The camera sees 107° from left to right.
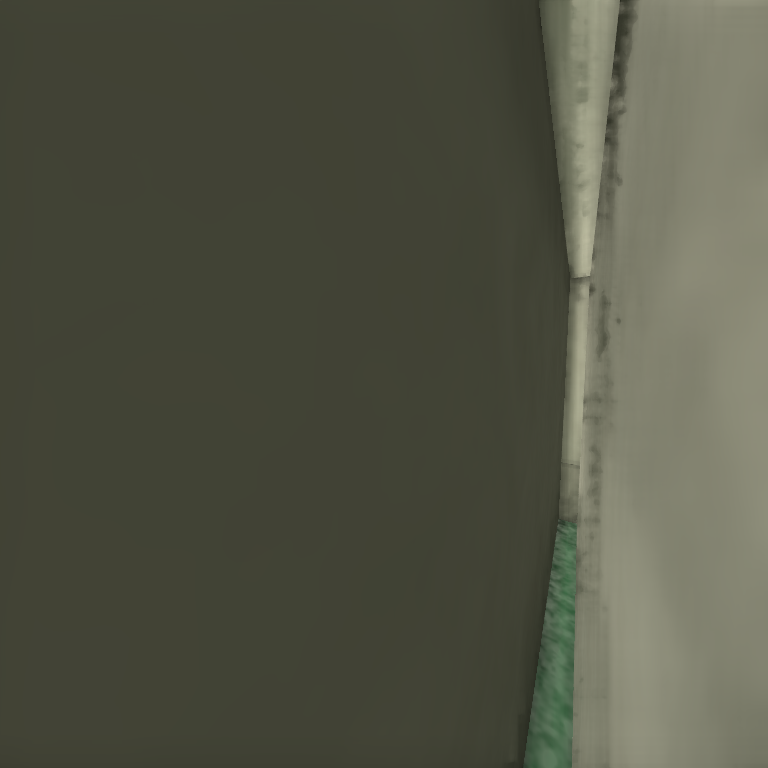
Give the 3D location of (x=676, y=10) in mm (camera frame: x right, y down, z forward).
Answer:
(139, -178, 135)

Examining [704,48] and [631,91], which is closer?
[704,48]

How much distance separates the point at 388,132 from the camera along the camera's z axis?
152 millimetres

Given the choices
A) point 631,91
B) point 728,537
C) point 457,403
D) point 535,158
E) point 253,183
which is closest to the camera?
point 728,537

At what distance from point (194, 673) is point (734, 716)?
5.26 inches

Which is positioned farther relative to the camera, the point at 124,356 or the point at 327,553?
the point at 327,553

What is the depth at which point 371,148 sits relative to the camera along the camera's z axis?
0.461ft

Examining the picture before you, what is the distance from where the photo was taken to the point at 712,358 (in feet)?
0.262

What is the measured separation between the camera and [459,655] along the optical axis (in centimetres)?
29.2

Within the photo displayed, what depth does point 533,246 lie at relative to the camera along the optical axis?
58.3cm

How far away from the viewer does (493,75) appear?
30.3 centimetres

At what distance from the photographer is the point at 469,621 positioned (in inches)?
12.47

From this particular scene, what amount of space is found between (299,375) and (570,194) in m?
1.420

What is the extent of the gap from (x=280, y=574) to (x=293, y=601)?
16 mm

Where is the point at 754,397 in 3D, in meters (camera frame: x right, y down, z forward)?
(0.078, 0.003, 0.060)

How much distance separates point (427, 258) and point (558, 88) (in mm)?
864

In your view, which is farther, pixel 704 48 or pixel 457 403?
pixel 457 403

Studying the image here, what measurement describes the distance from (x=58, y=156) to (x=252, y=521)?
103 mm

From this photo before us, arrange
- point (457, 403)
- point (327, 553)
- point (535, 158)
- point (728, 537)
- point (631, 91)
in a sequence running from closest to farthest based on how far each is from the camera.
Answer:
point (728, 537), point (327, 553), point (457, 403), point (631, 91), point (535, 158)

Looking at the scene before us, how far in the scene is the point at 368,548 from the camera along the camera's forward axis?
0.153m

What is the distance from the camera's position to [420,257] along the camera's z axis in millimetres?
187

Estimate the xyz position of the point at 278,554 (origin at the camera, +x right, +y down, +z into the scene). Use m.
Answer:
(-0.039, 0.064, 0.106)

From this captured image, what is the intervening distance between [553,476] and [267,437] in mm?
1707
